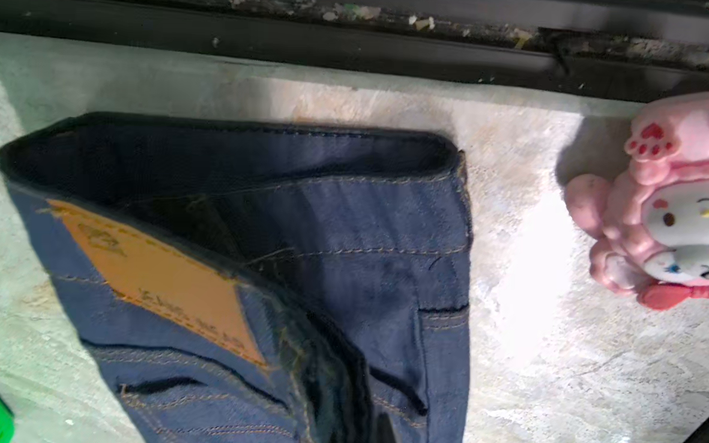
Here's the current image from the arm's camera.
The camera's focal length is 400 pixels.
Question: Does the pink toy at <704, 203> lie farther from the camera than point <486, 359>?
Answer: no

Question: For point <615, 46> and point <100, 427>, which is farther from the camera?
Answer: point <100, 427>

Question: Depth reading at point <687, 358>? [millimetres] Roughly is fine.
Answer: 208 mm

